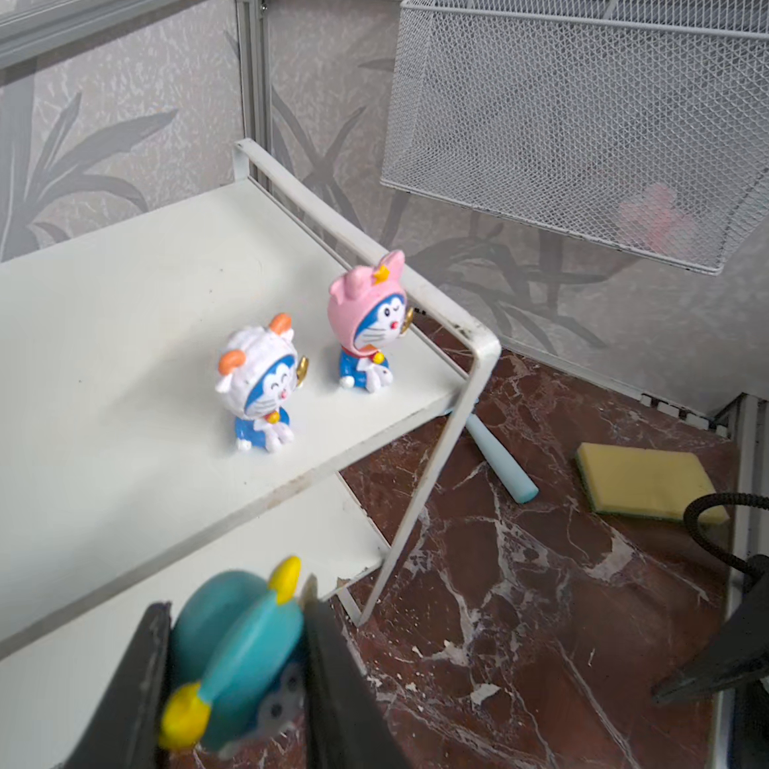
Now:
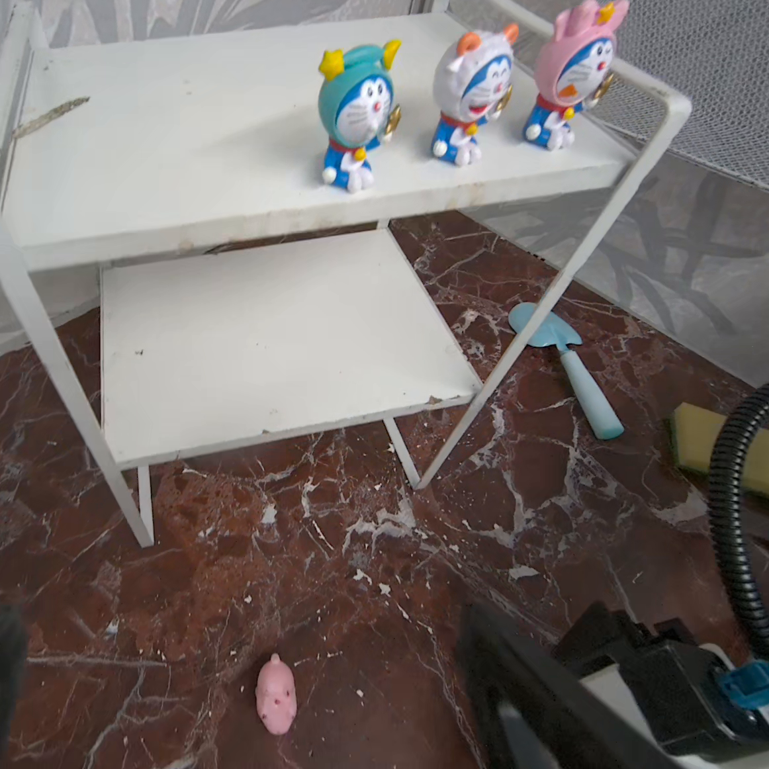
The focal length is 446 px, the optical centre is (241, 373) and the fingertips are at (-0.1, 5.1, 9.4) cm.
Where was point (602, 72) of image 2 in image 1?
[397, 328]
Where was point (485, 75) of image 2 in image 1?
[262, 389]
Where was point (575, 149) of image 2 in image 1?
[397, 387]
